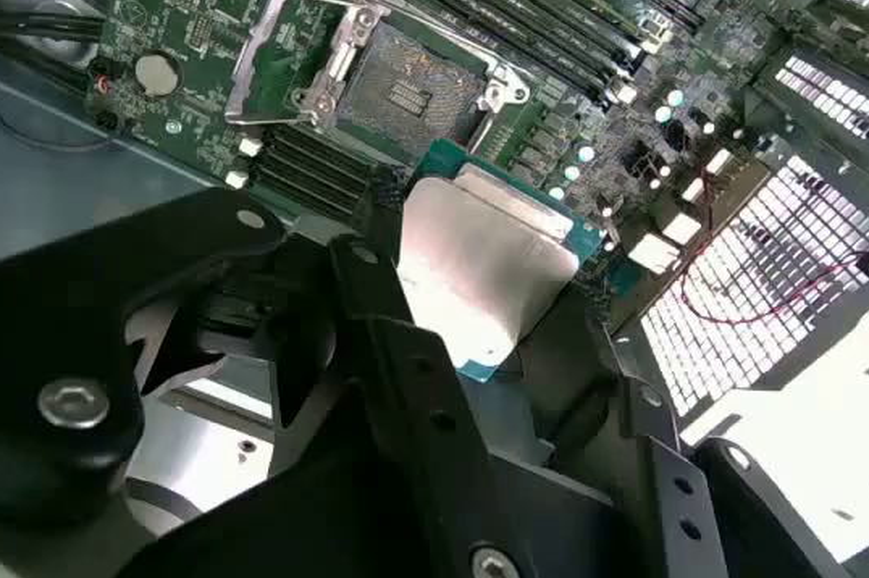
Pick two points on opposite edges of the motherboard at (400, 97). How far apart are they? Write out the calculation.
Real size ≈ 32.6 cm
Endpoints: (89, 97), (742, 97)
Size in the image = 742 - 89 = 653 px
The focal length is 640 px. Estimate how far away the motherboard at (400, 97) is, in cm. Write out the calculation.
Depth = focal length · real size / size in the image = 640 · 32.6 / 653 = 32.0 cm
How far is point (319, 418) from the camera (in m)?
0.093
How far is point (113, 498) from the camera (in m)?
0.065
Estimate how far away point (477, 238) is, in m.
0.147
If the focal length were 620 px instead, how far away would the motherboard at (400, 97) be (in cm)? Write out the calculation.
Depth = focal length · real size / size in the image = 620 · 32.6 / 653 = 31.0 cm
